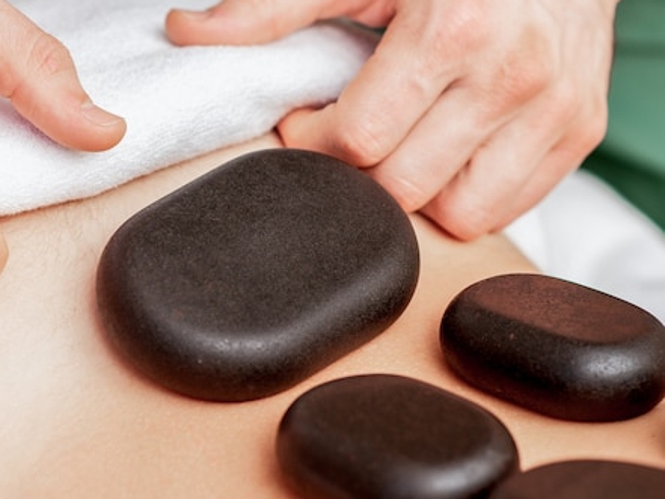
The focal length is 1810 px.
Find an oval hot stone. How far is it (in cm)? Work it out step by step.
Pixel: (257, 276)
Edges: (103, 321), (410, 225)
Size in the image = √((410 − 103)² + (321 − 225)²) = 322 px
True size ≈ 9.5 cm
Depth = focal length × true size ÷ size in the image = 1810 × 9.5 ÷ 322 = 53.4 cm
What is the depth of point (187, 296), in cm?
52.2
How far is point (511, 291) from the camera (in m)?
0.538
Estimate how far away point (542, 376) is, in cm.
51.2
